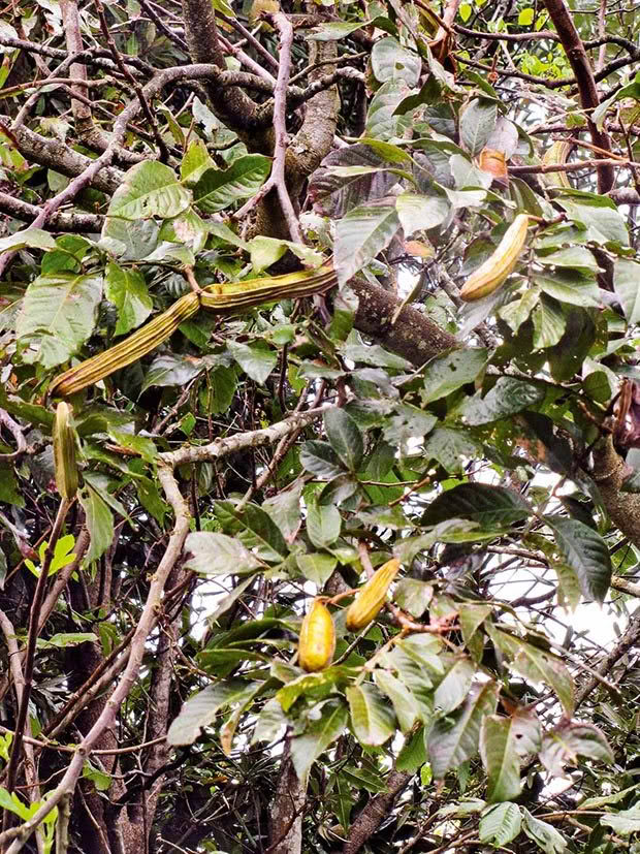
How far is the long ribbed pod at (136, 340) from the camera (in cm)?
324.7
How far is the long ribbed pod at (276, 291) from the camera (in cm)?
328.0
